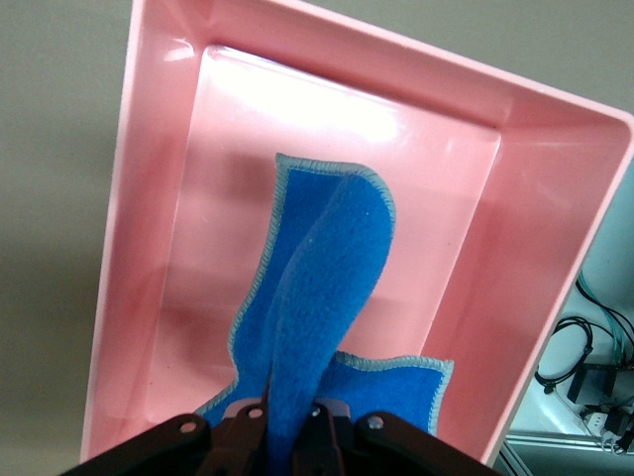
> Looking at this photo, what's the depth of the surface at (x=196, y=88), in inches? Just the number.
10
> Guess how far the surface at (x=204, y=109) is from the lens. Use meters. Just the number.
0.25
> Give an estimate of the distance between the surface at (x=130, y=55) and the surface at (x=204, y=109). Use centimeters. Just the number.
10
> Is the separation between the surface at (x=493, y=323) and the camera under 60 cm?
yes
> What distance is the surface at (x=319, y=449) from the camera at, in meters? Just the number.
0.09
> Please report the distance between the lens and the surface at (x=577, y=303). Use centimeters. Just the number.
114
